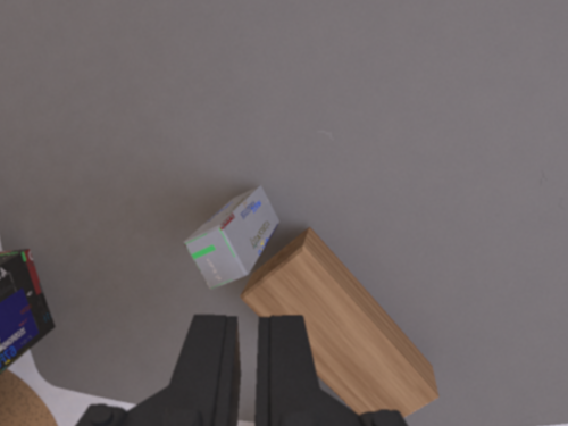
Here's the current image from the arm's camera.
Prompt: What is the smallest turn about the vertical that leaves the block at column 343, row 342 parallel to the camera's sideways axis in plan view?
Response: 47 degrees

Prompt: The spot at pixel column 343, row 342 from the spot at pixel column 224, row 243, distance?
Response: 0.068 meters

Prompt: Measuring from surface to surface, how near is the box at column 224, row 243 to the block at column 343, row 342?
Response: 0.009 meters

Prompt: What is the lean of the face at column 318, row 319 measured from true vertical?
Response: 90 degrees

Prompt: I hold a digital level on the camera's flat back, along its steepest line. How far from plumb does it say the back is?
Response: 72 degrees

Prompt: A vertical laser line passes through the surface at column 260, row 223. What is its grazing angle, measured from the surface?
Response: 0 degrees

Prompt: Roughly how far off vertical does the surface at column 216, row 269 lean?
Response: 90 degrees

